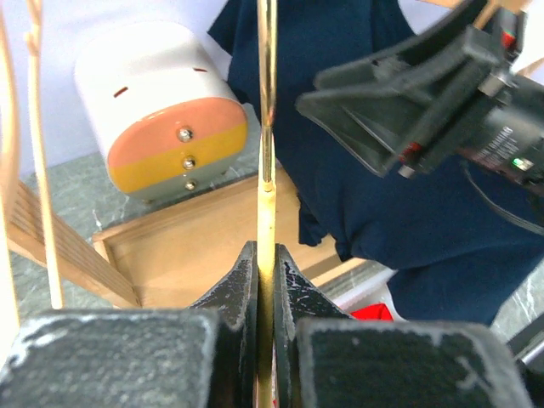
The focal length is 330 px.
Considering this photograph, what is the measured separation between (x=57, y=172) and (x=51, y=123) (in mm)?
112

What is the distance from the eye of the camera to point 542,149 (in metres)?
0.19

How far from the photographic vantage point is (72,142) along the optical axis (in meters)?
0.61

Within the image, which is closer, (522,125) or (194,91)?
(522,125)

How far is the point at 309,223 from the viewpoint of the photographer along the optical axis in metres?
0.65

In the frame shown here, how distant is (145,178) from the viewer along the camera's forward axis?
1.712 ft

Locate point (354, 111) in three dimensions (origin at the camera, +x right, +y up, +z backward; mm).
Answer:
(56, 63, -223)

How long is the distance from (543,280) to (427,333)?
0.90m

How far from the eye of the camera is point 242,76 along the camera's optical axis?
0.47 metres

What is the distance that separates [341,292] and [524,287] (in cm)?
42.6

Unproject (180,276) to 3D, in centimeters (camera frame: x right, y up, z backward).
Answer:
(-16.0, -12.4, -58.7)

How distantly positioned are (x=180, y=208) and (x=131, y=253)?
4.60 inches

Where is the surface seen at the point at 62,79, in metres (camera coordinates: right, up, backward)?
(-0.316, 0.192, -0.498)

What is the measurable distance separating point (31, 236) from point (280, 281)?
18.6 cm

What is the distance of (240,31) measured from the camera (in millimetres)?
421

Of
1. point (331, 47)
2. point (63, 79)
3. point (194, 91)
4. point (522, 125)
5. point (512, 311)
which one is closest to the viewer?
point (522, 125)

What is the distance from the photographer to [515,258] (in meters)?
0.34

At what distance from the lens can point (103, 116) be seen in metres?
0.45

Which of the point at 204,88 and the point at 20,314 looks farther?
the point at 20,314

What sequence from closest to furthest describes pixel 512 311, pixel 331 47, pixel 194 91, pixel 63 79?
pixel 331 47 → pixel 194 91 → pixel 63 79 → pixel 512 311

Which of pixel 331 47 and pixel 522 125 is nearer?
pixel 522 125

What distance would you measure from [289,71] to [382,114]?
0.23m

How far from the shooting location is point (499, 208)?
31.7 centimetres
